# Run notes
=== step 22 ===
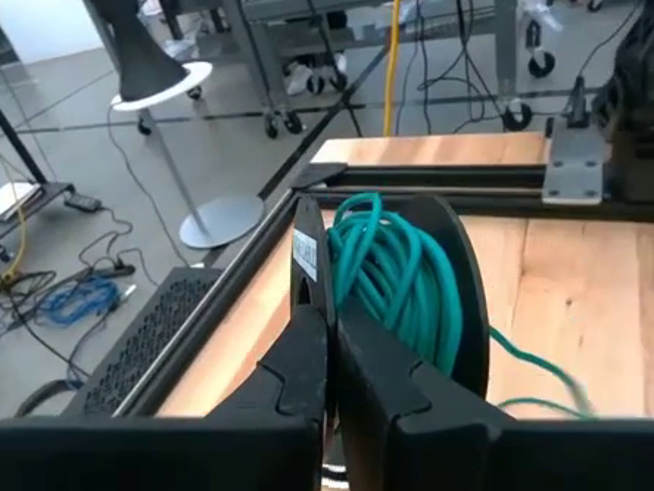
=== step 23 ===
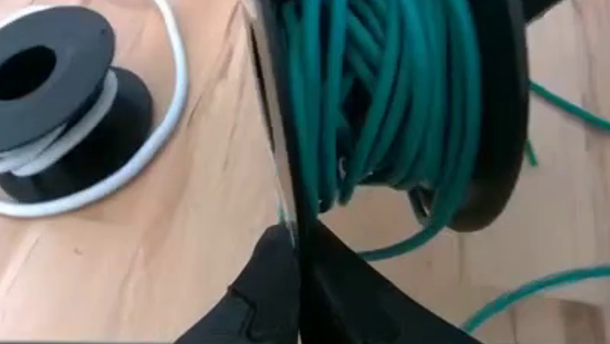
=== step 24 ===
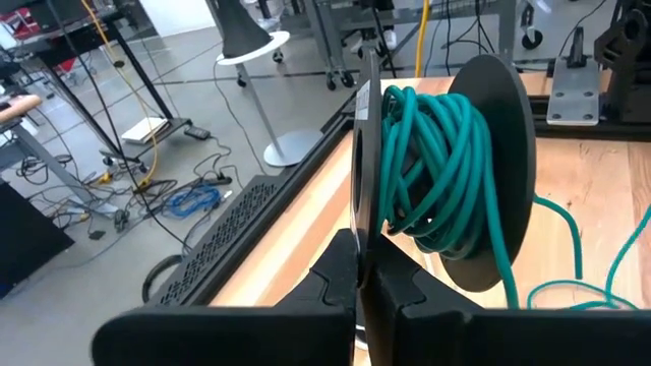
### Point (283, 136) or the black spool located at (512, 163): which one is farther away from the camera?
point (283, 136)

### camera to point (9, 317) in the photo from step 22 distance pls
1.88 meters

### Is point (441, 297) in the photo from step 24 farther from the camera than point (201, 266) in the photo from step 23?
no

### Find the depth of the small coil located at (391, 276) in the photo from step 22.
0.11 meters

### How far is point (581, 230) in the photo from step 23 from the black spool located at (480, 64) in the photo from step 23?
0.08 meters

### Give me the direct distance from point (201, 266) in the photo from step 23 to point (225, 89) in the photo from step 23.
0.07 meters

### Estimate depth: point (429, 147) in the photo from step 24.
0.10 meters

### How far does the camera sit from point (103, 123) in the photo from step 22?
3.47 meters

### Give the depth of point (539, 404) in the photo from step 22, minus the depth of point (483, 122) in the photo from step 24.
0.24 meters

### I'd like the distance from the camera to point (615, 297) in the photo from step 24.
0.25 meters

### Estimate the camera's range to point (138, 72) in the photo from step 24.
2.45 meters

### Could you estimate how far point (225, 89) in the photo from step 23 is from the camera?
0.19 meters

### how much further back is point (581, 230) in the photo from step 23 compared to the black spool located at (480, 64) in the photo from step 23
0.06 meters

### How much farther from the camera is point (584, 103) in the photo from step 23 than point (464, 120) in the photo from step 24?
0.06 meters

